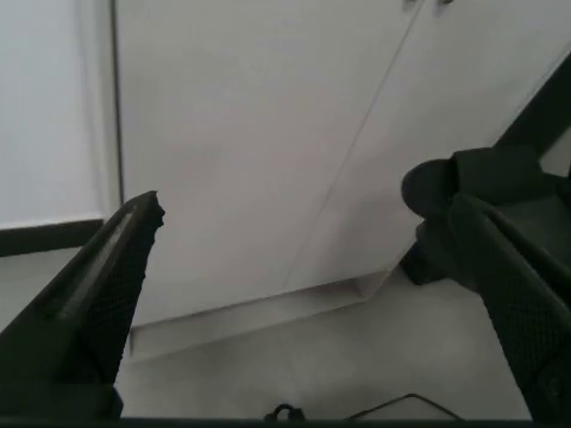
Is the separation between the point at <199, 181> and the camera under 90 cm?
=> Yes
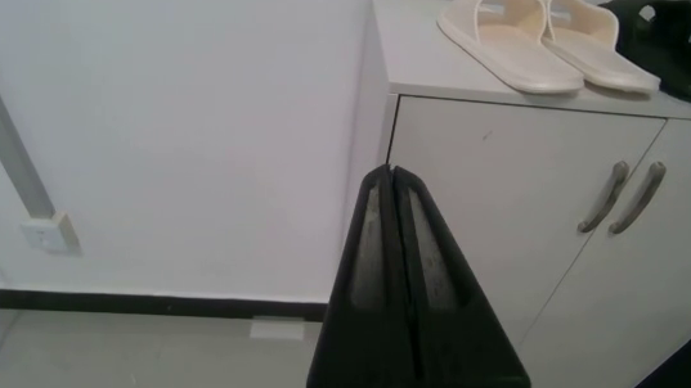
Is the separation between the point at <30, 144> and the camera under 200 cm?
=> Yes
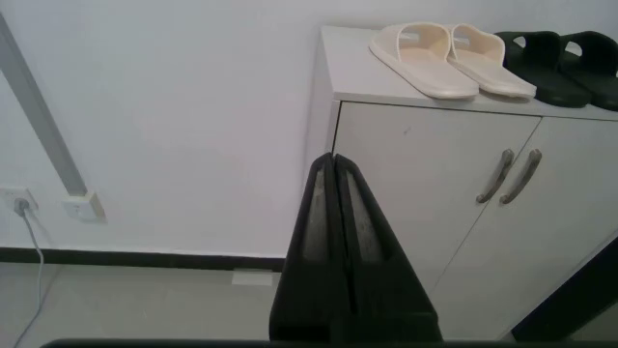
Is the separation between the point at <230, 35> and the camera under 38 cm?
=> No
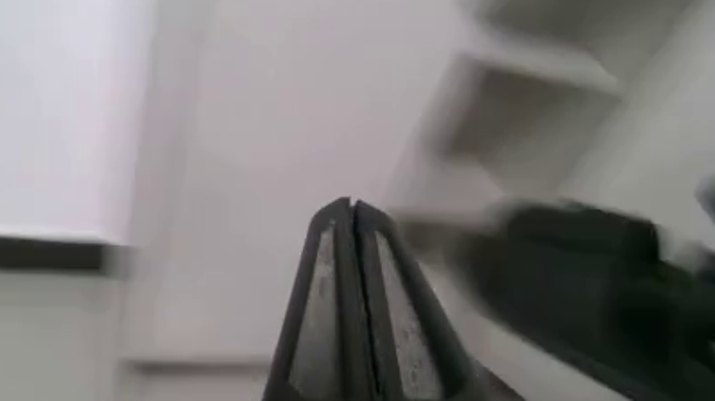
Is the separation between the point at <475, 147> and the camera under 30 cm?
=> No
